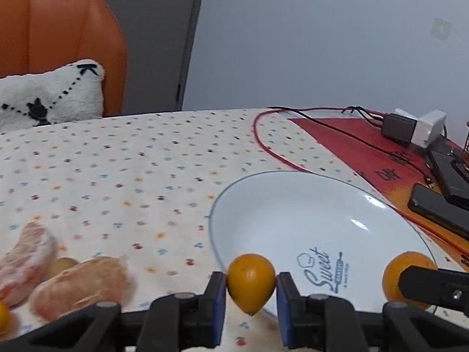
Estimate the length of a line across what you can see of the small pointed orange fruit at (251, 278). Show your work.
Actual size ≈ 2.4 cm
Edge pixels: (232, 301), (268, 259)
Size in the image = √((268 - 232)² + (301 - 259)²) = 55 px
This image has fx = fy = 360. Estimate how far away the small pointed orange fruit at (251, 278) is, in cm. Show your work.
Distance from the camera = focal length × actual size / size in the image = 360 × 2.4 / 55 = 15.7 cm
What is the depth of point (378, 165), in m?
0.537
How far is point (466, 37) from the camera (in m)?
0.715
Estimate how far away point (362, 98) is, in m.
1.035
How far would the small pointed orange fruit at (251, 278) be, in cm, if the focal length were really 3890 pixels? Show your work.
Distance from the camera = focal length × actual size / size in the image = 3890 × 2.4 / 55 = 169.7 cm
